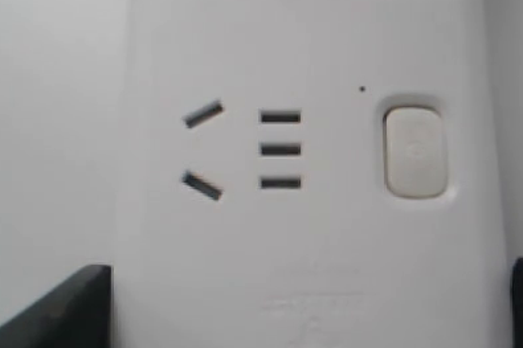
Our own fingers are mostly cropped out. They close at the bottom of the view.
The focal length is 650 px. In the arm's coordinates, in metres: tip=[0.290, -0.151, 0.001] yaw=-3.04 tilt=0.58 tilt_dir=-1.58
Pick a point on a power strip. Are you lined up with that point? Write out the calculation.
Power strip: at (309, 273)
Where the gripper would land: (315, 336)
Gap right in the picture ≈ -0.002 m
Gap up in the picture ≈ 0.010 m
Picture right, in the arm's axes = (cos(yaw), sin(yaw)) = (cos(-3.04), sin(-3.04)) = (-0.995, -0.101)
Picture up, in the arm's axes = (-sin(yaw), cos(yaw)) = (0.101, -0.995)
Move = gap right * picture right + gap up * picture up = -0.002 * (-0.995, -0.101) + 0.010 * (0.101, -0.995) = (0.003, -0.010) m
Goal = tip + move = (0.290, -0.151) + (0.003, -0.010) = (0.293, -0.161) m
Distance to move = sqrt(0.003^2 + (-0.010)^2) = 0.010 m
Lined up (within 0.02 m)? 0.010 < 0.02, so yes
